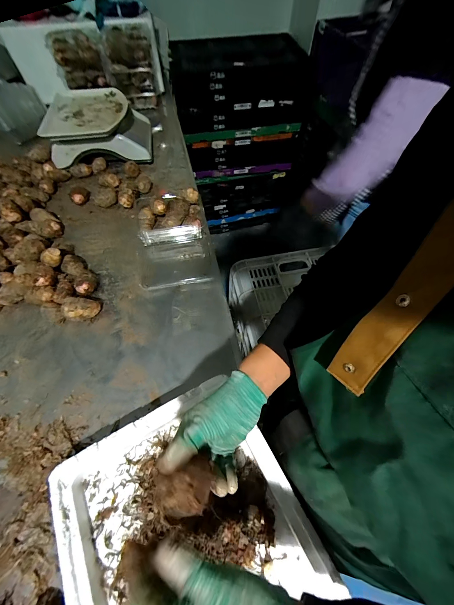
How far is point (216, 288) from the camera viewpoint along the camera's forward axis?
561mm

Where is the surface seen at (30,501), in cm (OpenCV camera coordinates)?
(-30.2, 30.6, 37.8)

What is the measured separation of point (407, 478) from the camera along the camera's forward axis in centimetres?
17.0

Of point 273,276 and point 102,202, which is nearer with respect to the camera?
point 102,202

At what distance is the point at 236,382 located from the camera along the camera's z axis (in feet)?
0.965

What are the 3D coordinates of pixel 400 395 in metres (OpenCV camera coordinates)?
(0.122, 0.066, 0.174)

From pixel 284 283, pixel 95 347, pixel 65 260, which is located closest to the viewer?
pixel 95 347

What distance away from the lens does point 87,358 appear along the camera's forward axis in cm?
48.5

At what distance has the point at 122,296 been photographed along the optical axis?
552 millimetres

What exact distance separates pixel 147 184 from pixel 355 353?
0.706 m

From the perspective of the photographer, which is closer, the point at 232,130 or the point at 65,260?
the point at 65,260

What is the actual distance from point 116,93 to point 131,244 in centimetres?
57.1

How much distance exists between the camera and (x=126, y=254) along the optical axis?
60.5cm

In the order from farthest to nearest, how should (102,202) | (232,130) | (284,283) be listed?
(232,130) > (284,283) > (102,202)

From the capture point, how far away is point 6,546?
35.3cm

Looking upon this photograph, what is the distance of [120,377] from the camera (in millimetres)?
466

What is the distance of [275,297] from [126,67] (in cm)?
95.9

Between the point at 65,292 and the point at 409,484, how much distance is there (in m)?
0.603

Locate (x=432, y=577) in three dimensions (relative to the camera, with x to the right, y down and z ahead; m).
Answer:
(0.137, 0.182, 0.163)

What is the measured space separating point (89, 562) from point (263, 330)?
0.574 metres

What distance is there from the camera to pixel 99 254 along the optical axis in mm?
609

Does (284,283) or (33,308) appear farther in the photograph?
(284,283)

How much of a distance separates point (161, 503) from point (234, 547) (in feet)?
0.598
